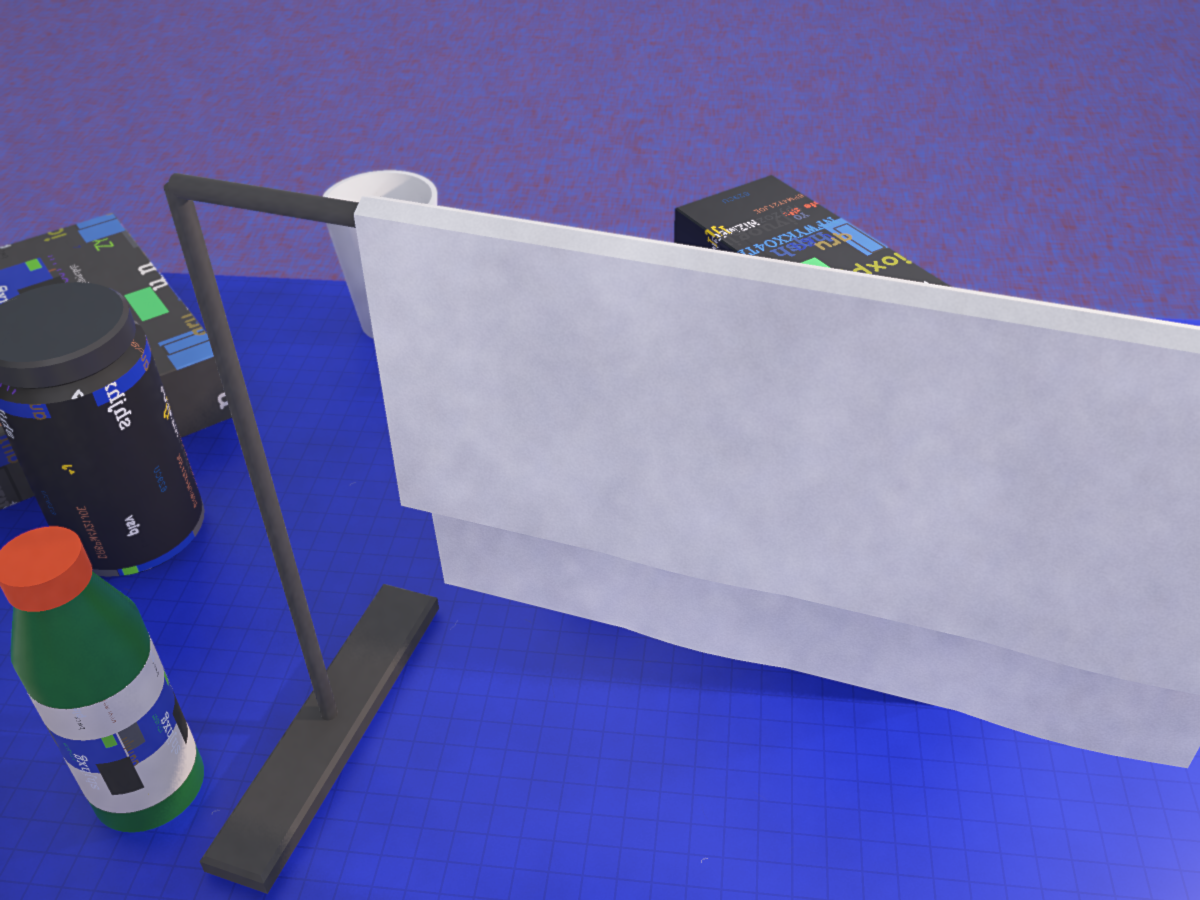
How far is the bottle at (98, 683) located from the jar at (95, 426), in centimeters? No need to be exact.
Answer:
Roughly 15 cm
Estimate the camera's range to the spot at (347, 749). (in centimeters) No need to be exact.
Answer:
Roughly 51 cm
Where along the depth axis is the jar at (95, 426), counting from the camera, in centimeters? No need to be exact.
Answer:
Roughly 54 cm
The spot at (457, 48) and the spot at (3, 328): distance, in centimeters? No need to be exact.
Answer:
Roughly 264 cm
Which of the spot at (517, 251) or the bottle at (98, 683) is the shorter distance from the camera?
Answer:
The spot at (517, 251)
I need to know which of the spot at (3, 328) and the spot at (827, 487) is farther from the camera.
Answer:
The spot at (3, 328)
Give an estimate of the distance between the spot at (827, 487) and the spot at (286, 765). (in centimeters) No need to be exact.
Answer:
Roughly 29 cm
Estimate the distance from the camera to the spot at (286, 765). (in centimeters) No need to be exact.
Answer:
Roughly 50 cm
